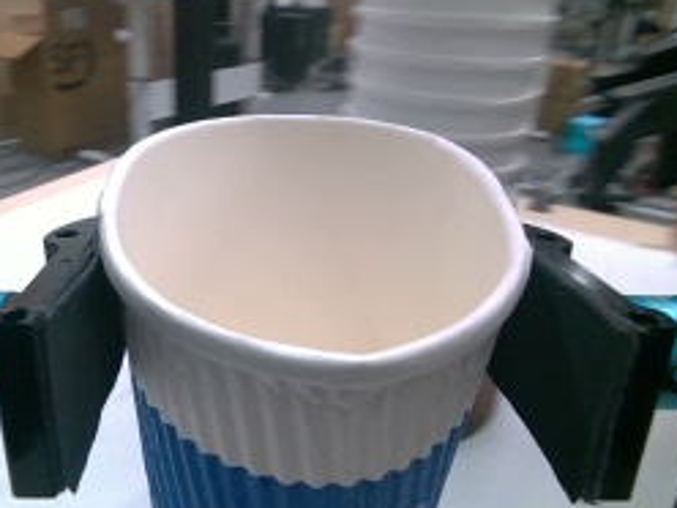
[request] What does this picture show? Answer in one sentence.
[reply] A black two-fingered gripper holds a paper cup above a white surface, with a blurry, cluttered room in the background.
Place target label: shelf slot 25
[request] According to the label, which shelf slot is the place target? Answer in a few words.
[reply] Shelf slot 25
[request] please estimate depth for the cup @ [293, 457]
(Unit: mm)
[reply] 75 millimeters
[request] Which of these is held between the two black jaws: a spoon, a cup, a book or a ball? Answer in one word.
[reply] Cup
